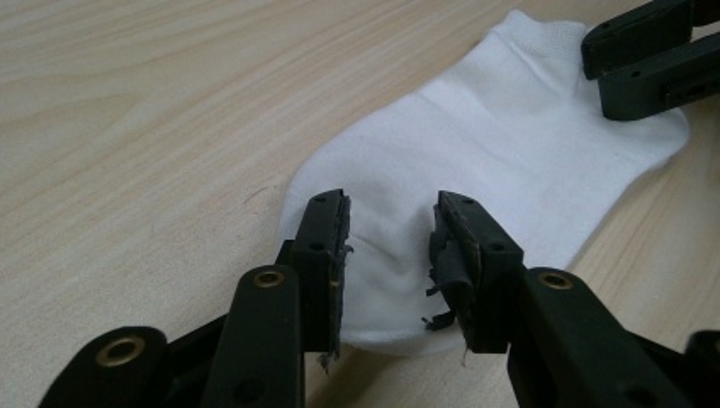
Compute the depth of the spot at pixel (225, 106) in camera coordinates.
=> approximately 13.6 cm
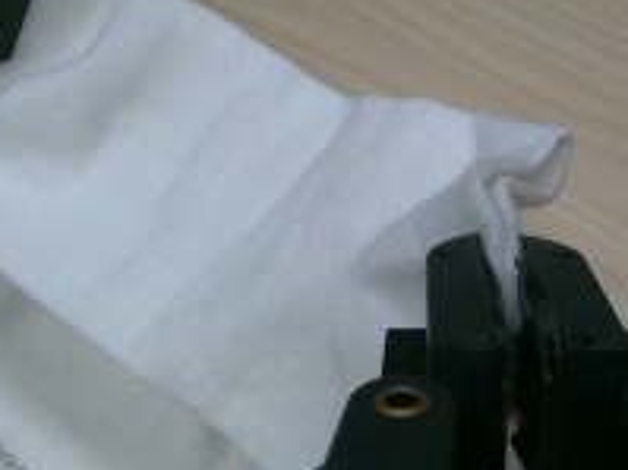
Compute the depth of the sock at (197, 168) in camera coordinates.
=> approximately 17.2 cm
